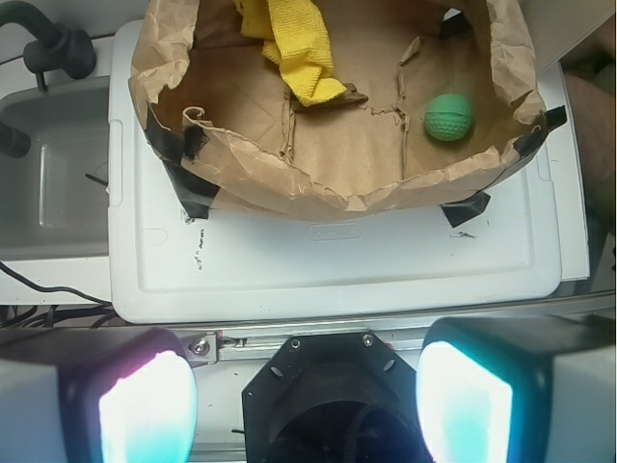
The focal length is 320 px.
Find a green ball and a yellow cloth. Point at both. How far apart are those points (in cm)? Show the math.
Green ball: at (449, 118), depth ≈ 25.1 cm
Yellow cloth: at (294, 43), depth ≈ 24.1 cm
Offset in the image plane ≈ 13.7 cm
Depth offset = 25.1 - 24.1 = 1.0 cm
Distance = √(offset in the image plane² + depth offset²) = √(13.7² + 1.0²) = 13.7 cm
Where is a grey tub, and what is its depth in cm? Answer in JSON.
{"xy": [58, 173], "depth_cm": 31.3}
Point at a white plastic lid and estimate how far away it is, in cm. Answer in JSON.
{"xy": [336, 260], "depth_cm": 28.3}
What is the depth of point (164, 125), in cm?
18.2
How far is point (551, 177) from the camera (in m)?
0.28
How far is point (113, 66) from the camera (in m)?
0.30
